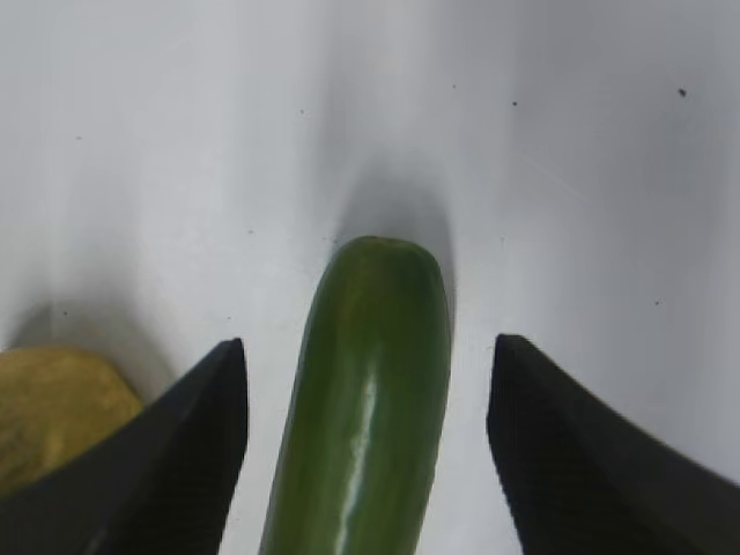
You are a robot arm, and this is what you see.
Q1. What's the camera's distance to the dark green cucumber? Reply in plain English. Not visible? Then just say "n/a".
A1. Looks like 15.1 centimeters.

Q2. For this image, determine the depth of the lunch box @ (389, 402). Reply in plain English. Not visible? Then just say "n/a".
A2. n/a

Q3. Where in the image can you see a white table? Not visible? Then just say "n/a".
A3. (554, 138)

